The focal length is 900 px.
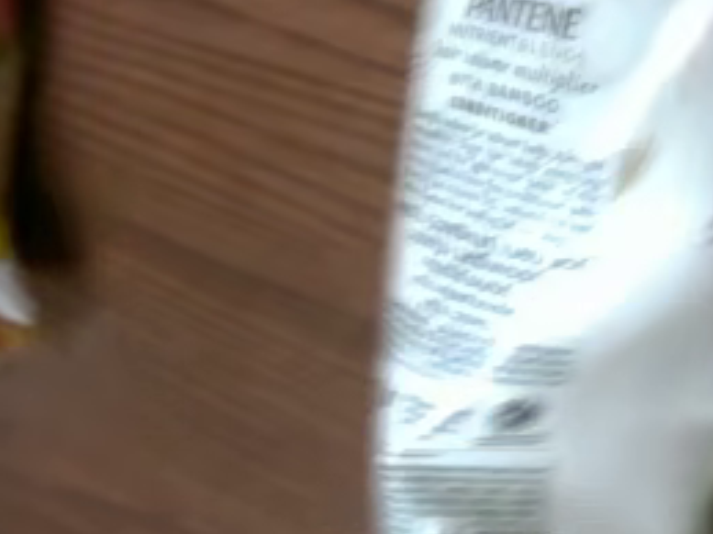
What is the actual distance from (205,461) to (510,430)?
0.436ft

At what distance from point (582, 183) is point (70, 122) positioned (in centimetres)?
15.4

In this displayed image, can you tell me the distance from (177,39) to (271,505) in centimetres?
12.0

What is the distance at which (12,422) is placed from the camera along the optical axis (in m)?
0.307

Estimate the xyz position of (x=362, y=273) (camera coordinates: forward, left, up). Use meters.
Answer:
(0.196, -0.002, -0.002)

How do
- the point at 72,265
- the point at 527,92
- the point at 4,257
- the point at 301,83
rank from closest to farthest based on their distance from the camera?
the point at 527,92
the point at 301,83
the point at 4,257
the point at 72,265

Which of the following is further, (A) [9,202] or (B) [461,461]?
(A) [9,202]

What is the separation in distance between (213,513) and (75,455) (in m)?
0.059

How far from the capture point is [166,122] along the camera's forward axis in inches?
8.58

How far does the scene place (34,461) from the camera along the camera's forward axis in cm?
30.7

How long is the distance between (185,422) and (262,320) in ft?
0.162

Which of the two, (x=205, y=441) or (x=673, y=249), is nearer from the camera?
(x=673, y=249)

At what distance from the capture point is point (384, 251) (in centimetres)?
19.1

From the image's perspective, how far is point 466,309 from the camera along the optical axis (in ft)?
0.457

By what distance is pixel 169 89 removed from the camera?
214mm

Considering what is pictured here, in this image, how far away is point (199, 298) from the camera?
23.1 cm

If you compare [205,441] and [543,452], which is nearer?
[543,452]

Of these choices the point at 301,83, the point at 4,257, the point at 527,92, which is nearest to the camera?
the point at 527,92

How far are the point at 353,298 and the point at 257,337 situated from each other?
3.5 cm

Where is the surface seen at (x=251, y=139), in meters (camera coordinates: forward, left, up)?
(0.203, 0.022, 0.028)

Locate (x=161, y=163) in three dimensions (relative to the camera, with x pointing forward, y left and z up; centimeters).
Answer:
(22.4, 4.6, 2.4)

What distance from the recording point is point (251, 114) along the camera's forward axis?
20.1 cm

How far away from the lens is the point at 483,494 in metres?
0.143
